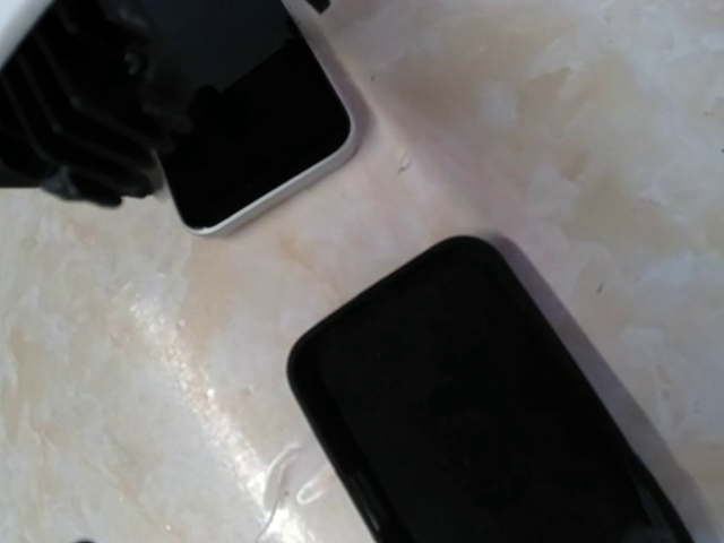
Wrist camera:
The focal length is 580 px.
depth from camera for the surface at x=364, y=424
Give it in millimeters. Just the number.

174

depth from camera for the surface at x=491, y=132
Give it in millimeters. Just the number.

184

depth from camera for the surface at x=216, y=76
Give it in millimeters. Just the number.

209

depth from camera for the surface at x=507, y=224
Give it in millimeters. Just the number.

177

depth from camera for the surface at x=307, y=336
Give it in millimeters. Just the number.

180

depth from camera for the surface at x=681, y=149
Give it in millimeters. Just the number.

165

